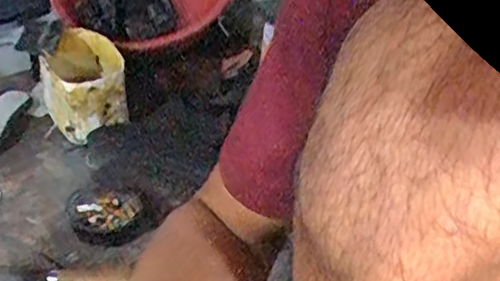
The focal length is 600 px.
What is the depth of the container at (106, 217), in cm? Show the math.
Endpoints: (67, 214), (156, 214)
Real size ≈ 12.5 cm
Size in pixels = 156 - 67 = 89 px
Distance = focal length · real size / size in pixels = 600 · 12.5 / 89 = 84.3 cm
